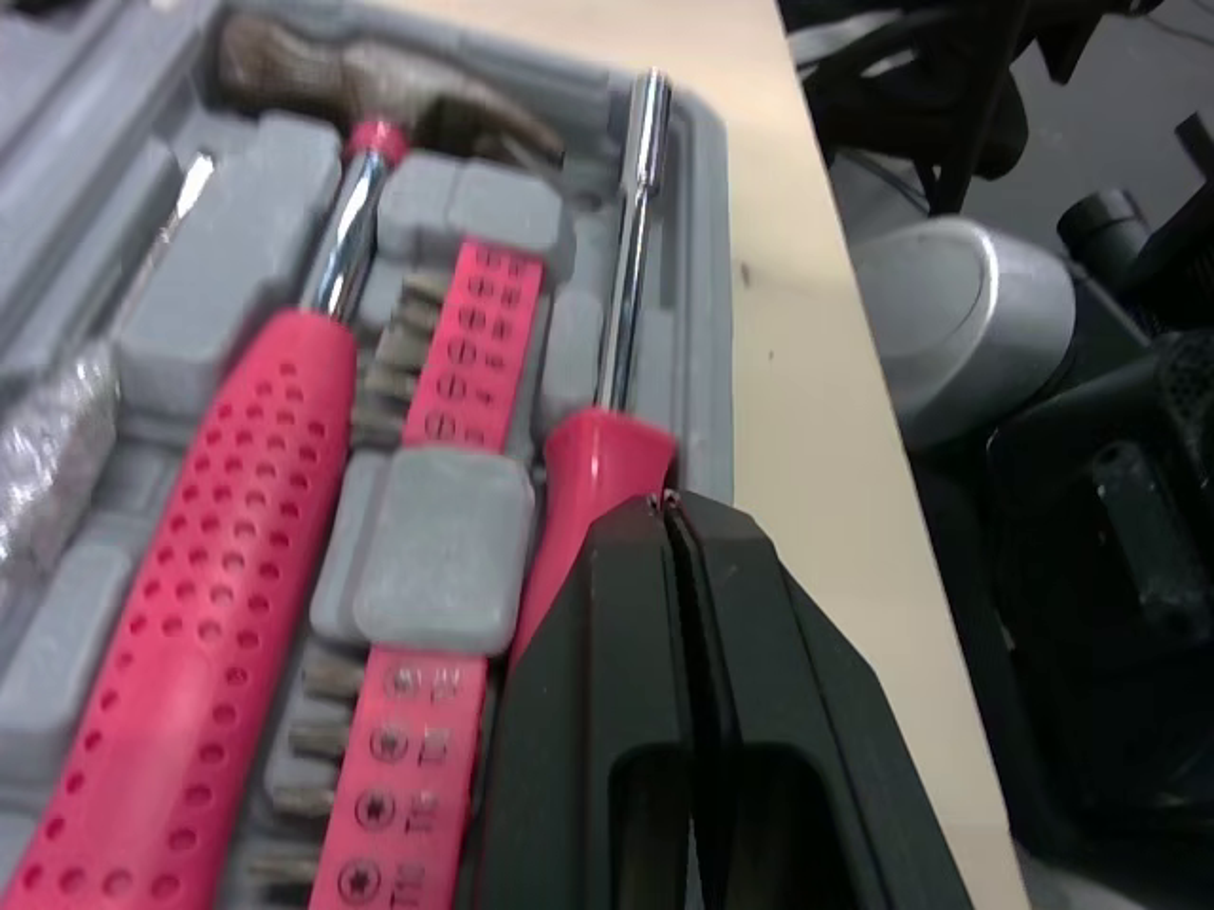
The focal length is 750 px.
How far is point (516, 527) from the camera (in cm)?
11.3
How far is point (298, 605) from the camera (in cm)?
10.5
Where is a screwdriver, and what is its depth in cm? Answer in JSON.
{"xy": [133, 835], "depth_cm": 8.4}
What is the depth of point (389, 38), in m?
0.16
